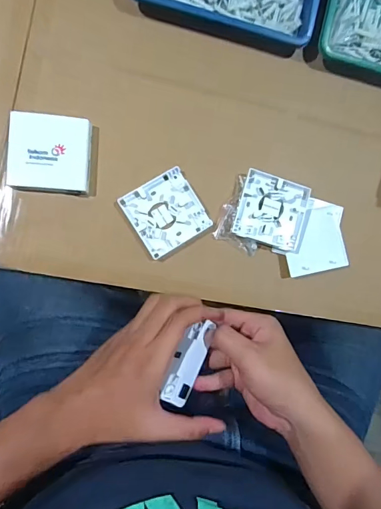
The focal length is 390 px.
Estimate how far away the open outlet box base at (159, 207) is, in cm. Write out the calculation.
Endpoints: (145, 182), (184, 244)
True size: about 9.2 cm
Size in pixels = sqrt((184 - 145)^2 + (244 - 182)^2) = 73 px
Depth = focal length * true size / size in pixels = 390 * 9.2 / 73 = 49.2 cm
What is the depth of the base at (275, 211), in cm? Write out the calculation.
Endpoints: (279, 177), (262, 244)
True size: about 9.1 cm
Size in pixels = sqrt((279 - 262)^2 + (244 - 177)^2) = 69 px
Depth = focal length * true size / size in pixels = 390 * 9.1 / 69 = 51.4 cm
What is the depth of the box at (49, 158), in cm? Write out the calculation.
Endpoints: (6, 153), (91, 152)
True size: about 10.0 cm
Size in pixels = sqrt((91 - 6)^2 + (153 - 152)^2) = 85 px
Depth = focal length * true size / size in pixels = 390 * 10.0 / 85 = 45.9 cm
